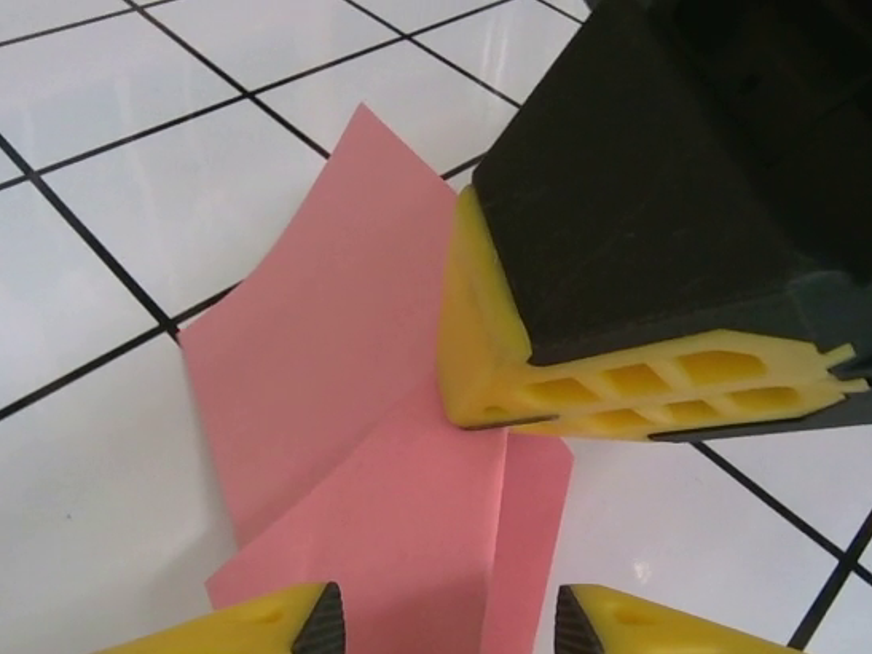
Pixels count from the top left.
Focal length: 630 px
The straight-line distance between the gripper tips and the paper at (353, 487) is 4.1 cm.
